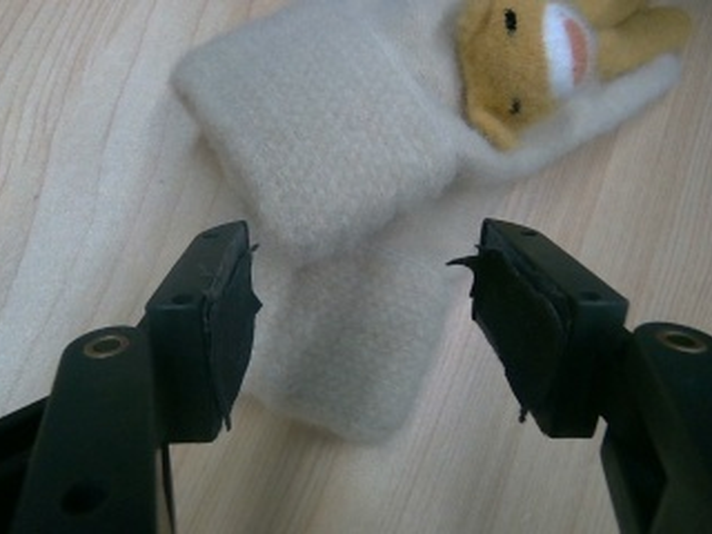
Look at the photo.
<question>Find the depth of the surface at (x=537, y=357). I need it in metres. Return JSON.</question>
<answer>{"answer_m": 0.085}</answer>
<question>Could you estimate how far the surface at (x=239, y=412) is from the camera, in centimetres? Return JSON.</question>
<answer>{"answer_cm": 14.1}</answer>
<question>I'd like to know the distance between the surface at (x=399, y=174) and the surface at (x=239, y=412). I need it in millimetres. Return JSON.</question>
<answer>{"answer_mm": 83}</answer>
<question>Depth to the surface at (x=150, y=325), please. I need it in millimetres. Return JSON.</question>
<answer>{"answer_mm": 74}</answer>
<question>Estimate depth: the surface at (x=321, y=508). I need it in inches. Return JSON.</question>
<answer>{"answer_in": 5.5}</answer>
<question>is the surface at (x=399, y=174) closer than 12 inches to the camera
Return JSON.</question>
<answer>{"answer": true}</answer>
